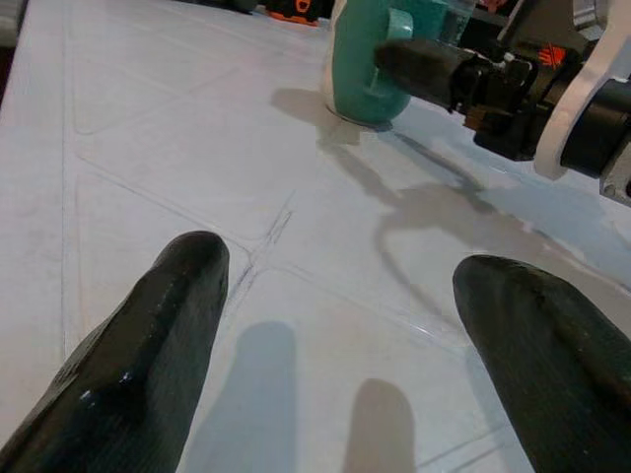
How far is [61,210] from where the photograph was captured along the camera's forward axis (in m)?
0.158

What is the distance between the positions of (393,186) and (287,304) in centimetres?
12.7

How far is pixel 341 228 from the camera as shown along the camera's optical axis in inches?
7.78

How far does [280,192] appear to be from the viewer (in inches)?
8.25

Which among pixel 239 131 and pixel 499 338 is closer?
pixel 499 338

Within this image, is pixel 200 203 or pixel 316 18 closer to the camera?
pixel 200 203

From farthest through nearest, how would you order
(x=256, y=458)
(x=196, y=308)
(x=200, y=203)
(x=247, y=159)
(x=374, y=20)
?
(x=374, y=20), (x=247, y=159), (x=200, y=203), (x=256, y=458), (x=196, y=308)

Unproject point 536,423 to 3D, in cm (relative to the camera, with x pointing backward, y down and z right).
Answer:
(-7.1, 3.3, 3.9)

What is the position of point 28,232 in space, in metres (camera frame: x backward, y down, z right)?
(-0.144, -0.002, -0.104)

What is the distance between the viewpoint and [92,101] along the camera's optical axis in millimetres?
241

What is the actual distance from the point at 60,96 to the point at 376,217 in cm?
19.9

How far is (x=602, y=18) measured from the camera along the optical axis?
0.194 m

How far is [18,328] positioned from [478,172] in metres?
0.287

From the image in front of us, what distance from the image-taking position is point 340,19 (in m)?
0.287

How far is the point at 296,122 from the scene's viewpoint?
0.957 feet

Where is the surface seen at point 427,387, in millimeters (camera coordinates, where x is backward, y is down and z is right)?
(-134, 50, 37)

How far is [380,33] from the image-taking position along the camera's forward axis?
27.3 centimetres

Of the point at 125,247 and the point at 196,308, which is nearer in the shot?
the point at 196,308

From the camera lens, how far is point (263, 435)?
10.8cm

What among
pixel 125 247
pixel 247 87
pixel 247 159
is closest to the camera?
pixel 125 247

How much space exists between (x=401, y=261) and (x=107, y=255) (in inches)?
4.85

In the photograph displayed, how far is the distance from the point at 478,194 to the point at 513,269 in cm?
19.5

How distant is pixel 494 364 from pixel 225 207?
135 mm
